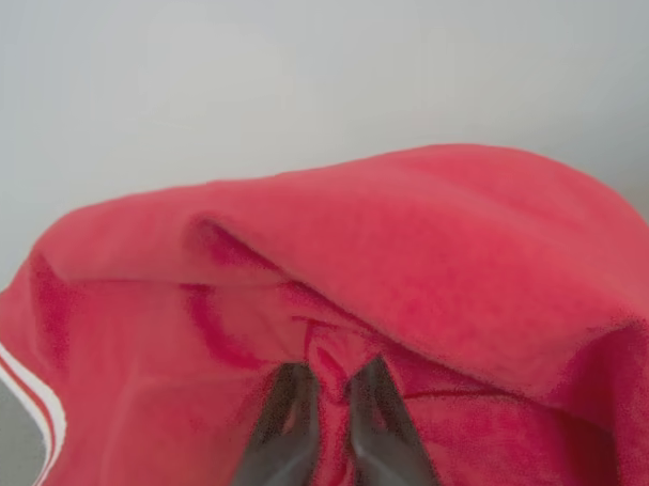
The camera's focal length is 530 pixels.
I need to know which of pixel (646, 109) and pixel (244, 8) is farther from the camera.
Pixel (646, 109)
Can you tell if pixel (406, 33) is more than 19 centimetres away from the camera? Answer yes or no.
Yes
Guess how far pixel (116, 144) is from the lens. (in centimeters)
50.9 centimetres
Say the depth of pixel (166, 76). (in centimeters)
45.5 centimetres
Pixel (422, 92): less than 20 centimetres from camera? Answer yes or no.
No
